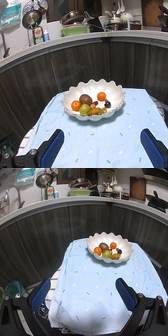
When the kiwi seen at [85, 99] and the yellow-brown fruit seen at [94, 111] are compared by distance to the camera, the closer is the yellow-brown fruit.
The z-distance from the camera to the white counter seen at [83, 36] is 26.2 inches.
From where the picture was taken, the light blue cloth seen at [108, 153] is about 10.1 inches away.
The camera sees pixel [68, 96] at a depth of 20.1 inches.
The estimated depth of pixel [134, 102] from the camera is 17.7 inches.
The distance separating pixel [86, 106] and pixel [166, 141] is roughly 13.1 inches.
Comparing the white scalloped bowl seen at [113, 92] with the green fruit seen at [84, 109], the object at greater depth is the white scalloped bowl.
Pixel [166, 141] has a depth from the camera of 8.8 inches.
